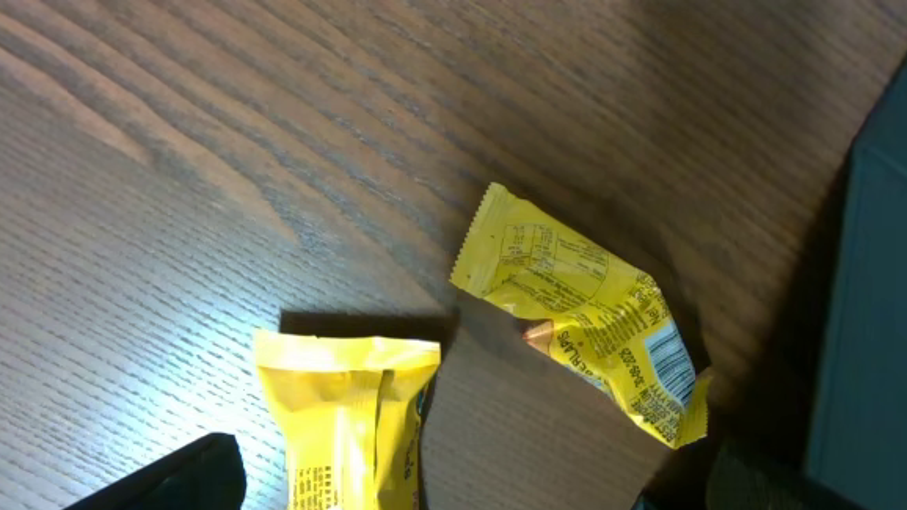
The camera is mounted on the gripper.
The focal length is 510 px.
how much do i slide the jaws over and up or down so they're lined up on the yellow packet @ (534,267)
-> right by 0.8 in, up by 0.2 in
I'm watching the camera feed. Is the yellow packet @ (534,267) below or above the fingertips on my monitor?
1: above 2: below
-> 1
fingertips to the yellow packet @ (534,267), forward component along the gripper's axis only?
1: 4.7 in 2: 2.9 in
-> 2
